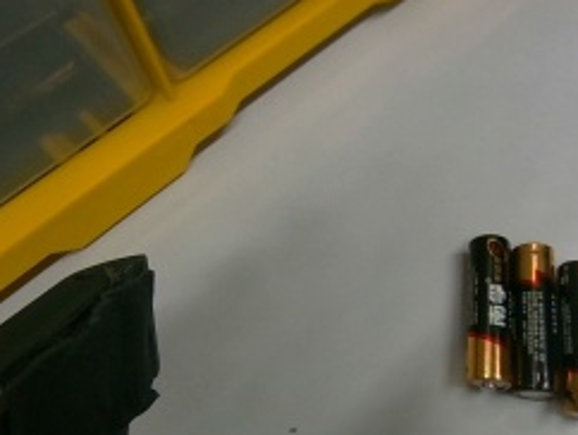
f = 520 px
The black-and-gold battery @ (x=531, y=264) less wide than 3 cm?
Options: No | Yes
Yes
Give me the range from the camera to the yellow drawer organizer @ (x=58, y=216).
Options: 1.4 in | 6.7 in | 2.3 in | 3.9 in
6.7 in
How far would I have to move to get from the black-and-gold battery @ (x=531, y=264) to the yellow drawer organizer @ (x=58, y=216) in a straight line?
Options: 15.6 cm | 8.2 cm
15.6 cm
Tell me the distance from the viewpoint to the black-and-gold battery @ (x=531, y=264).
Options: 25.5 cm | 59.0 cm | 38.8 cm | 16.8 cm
16.8 cm
